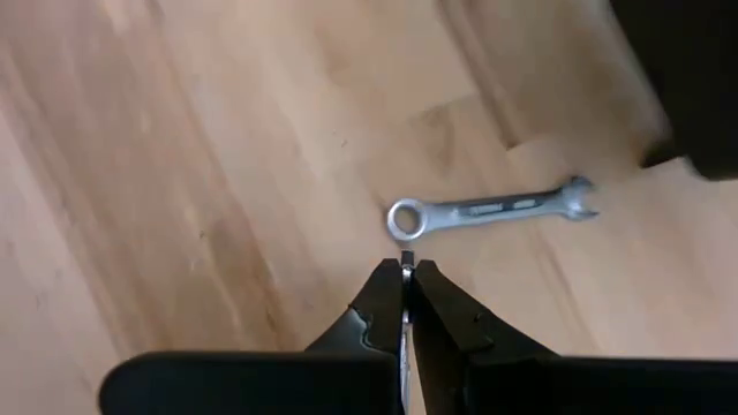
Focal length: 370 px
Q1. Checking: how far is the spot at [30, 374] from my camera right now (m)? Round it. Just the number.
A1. 0.11

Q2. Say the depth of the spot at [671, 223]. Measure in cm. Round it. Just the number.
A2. 20

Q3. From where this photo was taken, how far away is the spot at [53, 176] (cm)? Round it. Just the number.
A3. 12

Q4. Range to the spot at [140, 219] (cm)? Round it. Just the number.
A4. 13

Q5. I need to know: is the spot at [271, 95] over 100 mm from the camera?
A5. yes

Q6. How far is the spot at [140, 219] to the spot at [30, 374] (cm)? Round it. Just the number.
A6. 5

